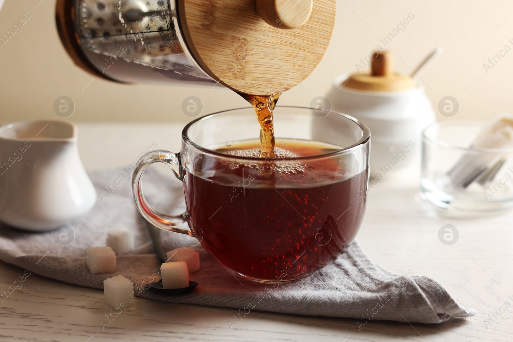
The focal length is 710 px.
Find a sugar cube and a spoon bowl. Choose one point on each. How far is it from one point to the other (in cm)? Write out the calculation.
Sugar cube: at (118, 292), depth ~ 38.3 cm
Spoon bowl: at (172, 290), depth ~ 39.0 cm
Difference across the image ~ 2.8 cm
Depth difference = 39.0 - 38.3 = 0.7 cm
Total distance = sqrt(difference across the image**2 + depth difference**2) = sqrt(2.8**2 + 0.7**2) = 2.9 cm
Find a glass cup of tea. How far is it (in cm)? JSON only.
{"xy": [267, 190], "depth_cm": 36.8}
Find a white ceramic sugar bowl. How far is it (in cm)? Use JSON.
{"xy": [385, 113], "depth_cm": 55.4}
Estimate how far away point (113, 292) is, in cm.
38.3
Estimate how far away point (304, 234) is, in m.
0.38
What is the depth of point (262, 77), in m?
0.37
